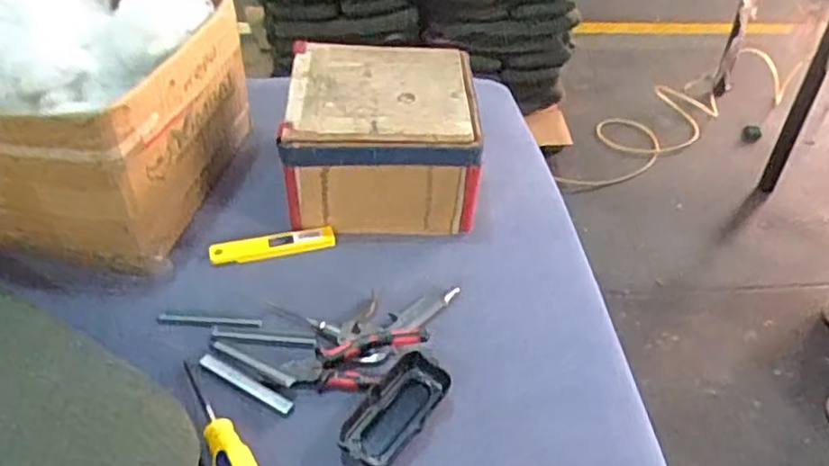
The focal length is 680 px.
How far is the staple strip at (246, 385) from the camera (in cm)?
61.4
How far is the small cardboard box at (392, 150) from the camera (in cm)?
81.0
